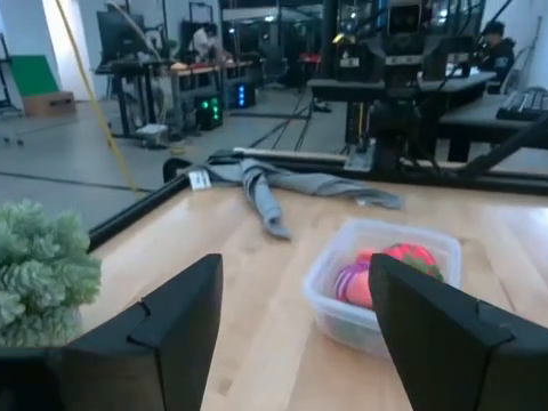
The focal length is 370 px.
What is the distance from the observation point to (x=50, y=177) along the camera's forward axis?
3208mm

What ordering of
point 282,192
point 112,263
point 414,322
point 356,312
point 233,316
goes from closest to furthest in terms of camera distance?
1. point 414,322
2. point 356,312
3. point 233,316
4. point 112,263
5. point 282,192

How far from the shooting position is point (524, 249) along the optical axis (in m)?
0.469

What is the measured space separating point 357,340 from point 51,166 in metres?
3.943

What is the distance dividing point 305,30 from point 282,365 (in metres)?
5.029

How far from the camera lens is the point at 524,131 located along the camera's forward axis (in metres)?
0.634

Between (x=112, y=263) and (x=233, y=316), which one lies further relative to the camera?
(x=112, y=263)

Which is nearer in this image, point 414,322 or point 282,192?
point 414,322

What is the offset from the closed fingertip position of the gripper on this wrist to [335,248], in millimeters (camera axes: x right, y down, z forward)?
(54, 24, 268)

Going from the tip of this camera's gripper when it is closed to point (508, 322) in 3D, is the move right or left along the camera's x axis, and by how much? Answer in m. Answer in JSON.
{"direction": "right", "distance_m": 0.034}

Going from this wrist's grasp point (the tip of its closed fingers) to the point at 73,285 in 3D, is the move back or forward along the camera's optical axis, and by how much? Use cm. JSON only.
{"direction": "forward", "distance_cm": 15.1}

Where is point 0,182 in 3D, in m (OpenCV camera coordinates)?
(-2.380, -0.204, 3.133)

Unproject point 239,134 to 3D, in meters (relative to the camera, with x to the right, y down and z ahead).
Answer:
(-0.394, -0.803, 4.168)

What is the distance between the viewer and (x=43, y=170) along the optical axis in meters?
3.381

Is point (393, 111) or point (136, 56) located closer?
point (393, 111)

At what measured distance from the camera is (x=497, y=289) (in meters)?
0.393

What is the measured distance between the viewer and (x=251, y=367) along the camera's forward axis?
29.9 cm

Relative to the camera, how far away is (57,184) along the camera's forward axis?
3.054 meters

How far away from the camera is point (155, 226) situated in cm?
53.7

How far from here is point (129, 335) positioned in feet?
0.197

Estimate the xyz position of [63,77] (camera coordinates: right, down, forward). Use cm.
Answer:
(-300.7, -183.4, 517.9)

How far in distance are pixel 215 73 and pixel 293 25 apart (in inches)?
47.07

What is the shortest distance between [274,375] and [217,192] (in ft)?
1.368

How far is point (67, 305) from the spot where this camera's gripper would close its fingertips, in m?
0.218

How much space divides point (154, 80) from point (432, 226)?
13.626ft

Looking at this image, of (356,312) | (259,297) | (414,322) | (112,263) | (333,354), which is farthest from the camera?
(112,263)
